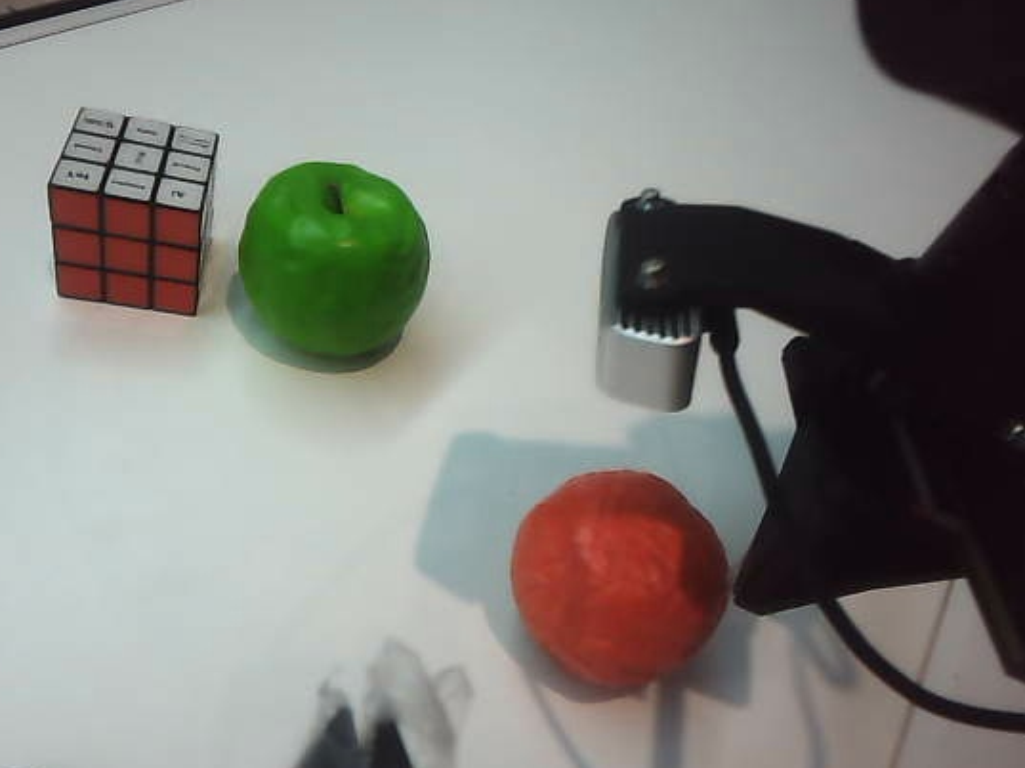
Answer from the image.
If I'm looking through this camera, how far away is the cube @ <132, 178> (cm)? Estimated at 34.4 cm.
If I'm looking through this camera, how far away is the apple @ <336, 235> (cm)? Estimated at 33.8 cm.
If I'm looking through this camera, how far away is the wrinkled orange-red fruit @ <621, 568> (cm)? Estimated at 27.2 cm.
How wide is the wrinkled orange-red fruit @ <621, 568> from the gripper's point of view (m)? I'd estimate 0.069 m.
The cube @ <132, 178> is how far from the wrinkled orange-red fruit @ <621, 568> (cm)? It's about 23.8 cm.
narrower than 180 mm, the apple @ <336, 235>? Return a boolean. True
